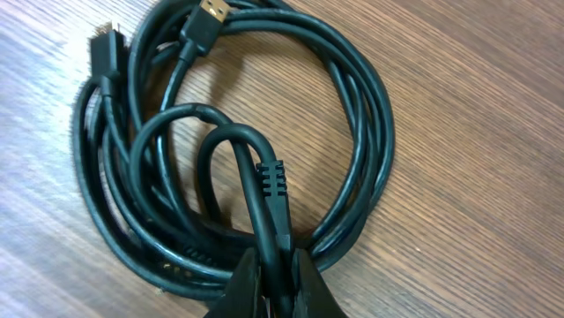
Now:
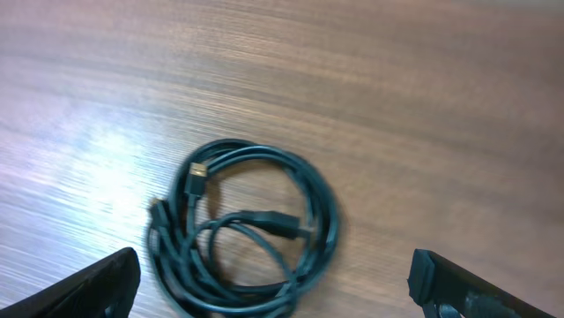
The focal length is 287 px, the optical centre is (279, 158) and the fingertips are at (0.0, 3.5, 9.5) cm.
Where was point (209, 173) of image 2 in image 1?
[227, 27]
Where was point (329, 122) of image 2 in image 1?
[429, 32]
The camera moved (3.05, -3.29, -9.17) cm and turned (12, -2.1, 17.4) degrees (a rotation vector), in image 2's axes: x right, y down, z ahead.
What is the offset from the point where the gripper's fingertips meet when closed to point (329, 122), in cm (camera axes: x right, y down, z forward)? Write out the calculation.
Match in image 1: (429, 32)
Lens distortion: small
With the camera's turn undone = (429, 32) rotated by (-12, 2.1, -17.4) degrees = (397, 59)
Disparity in x = 397 − 329 = 68 px
Pixels from centre = 397 − 279 = 118 px
Depth = (focal length × move right − pixels from centre × move ahead) ÷ disparity = (287 × 3.05 − 118 × (-9.17)) ÷ 68 = (875.35 − (-1082.06)) ÷ 68 = 1957.41 ÷ 68 = 28.8 cm
Right of the camera = (x − centre x) × depth ÷ focal length = (329 − 279) × 28.8 ÷ 287 = 5.0 cm
Down from the camera = (y − centre y) × depth ÷ focal length = (122 − 158) × 28.8 ÷ 287 = -3.6 cm
Offset = (right, down, depth) − fingertips = (5.0, -3.6, 28.8) − (0.0, 3.5, 9.5) = (5.0, -7.1, 19.3) cm
Is that point where the fingertips would close? no
